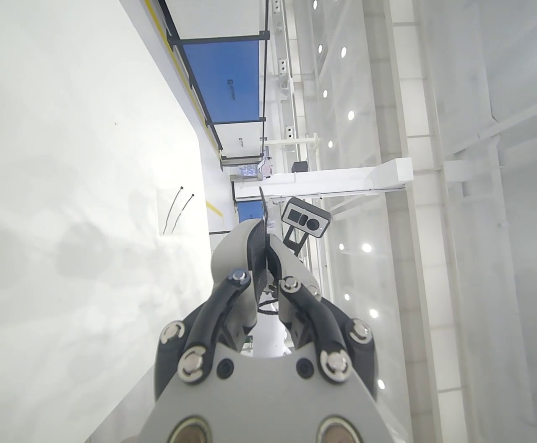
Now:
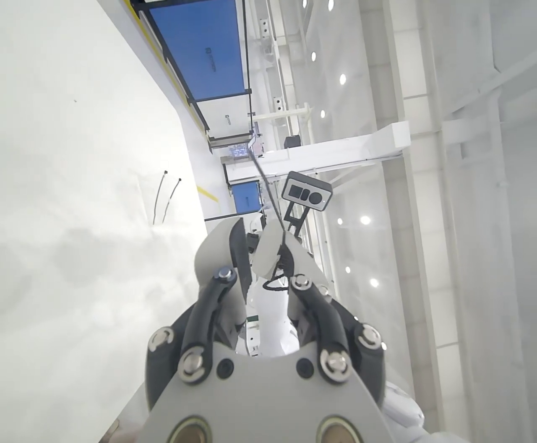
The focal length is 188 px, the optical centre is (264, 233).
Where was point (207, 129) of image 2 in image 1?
[220, 149]
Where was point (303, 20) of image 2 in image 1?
[318, 63]
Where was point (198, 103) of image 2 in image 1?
[215, 125]
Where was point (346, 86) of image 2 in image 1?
[354, 122]
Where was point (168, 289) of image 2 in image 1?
[165, 299]
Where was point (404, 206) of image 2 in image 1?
[406, 238]
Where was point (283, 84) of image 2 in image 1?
[295, 115]
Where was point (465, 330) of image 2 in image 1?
[466, 372]
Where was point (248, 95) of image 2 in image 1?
[262, 122]
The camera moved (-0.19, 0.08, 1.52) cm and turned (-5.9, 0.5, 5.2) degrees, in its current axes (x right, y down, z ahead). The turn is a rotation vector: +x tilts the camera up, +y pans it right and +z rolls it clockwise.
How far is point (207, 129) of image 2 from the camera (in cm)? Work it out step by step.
In image 1: (220, 149)
Lens distortion: small
Without the rotation = (220, 149) rotated by (5.9, -0.5, -5.2) degrees = (207, 129)
Shift in x = 207 - 207 = 0 px, too small to triangulate
Depth ≈ 346.4 cm
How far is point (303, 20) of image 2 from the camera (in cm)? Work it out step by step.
In image 1: (318, 63)
Lens distortion: too large to triangulate
Depth ≈ 505.7 cm
